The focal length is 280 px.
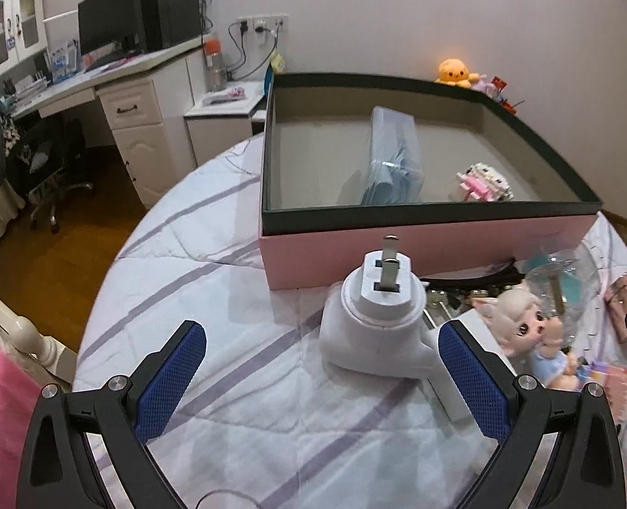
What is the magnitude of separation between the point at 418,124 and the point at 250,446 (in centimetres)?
35.6

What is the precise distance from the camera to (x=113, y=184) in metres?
1.382

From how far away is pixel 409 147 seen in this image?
156mm

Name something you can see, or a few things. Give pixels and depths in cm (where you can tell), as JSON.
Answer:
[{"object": "doll", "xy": [533, 334], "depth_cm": 11.4}, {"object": "clear packet", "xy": [393, 155]}, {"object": "white plug adapter", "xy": [378, 320], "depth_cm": 10.9}, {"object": "pink box", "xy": [427, 242], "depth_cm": 14.6}, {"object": "small pink block toy", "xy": [480, 186], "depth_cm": 19.0}, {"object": "white charger block", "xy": [452, 393]}]

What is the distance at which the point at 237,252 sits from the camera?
0.592 feet

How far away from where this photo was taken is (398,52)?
988mm

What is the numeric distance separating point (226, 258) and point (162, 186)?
1.169 meters

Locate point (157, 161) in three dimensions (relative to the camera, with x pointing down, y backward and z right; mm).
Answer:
(-380, -1006, -654)

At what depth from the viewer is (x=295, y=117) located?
0.298 metres

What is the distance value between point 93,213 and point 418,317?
1.715m

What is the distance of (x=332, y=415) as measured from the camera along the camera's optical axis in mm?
119

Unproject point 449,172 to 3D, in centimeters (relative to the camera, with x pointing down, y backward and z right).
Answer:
(-7.8, -24.1, 13.1)

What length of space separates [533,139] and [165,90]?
3.634ft

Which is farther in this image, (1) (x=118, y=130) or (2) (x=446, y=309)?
(1) (x=118, y=130)

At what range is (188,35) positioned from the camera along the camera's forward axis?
862 mm

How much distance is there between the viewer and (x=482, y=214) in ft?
0.442

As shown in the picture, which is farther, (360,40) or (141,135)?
(360,40)
